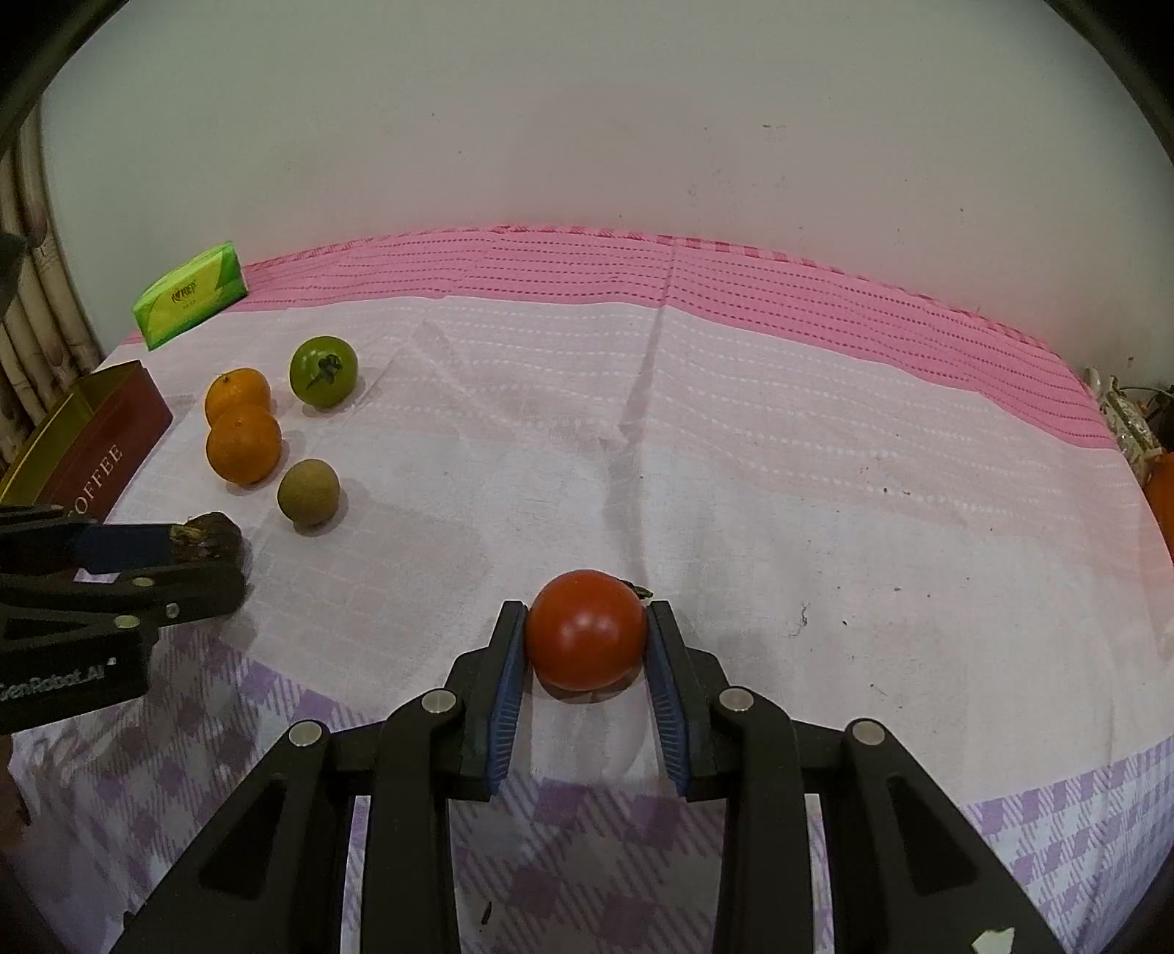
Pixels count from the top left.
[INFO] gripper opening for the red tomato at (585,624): 0.03 m
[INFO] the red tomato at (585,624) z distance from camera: 0.10 m
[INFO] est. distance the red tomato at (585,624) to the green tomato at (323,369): 0.17 m
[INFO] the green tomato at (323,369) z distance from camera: 0.18 m
